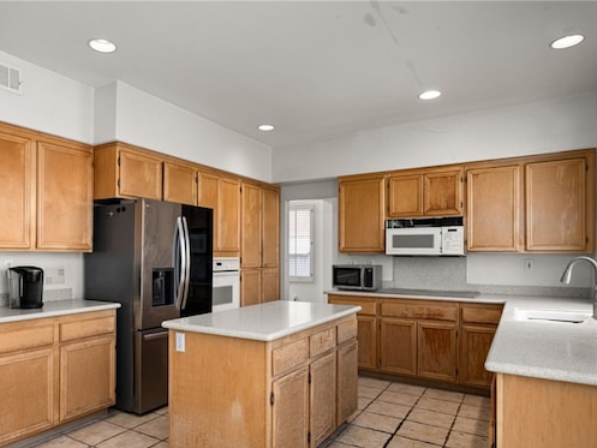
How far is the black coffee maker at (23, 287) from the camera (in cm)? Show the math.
Edges: (25, 265), (25, 309)
Real size ≈ 31.4 cm
Apparent size = 309 − 265 = 44 px
Focal length ≈ 440 px
Distance = focal length × real size / apparent size = 440 × 31.4 / 44 = 314.0 cm
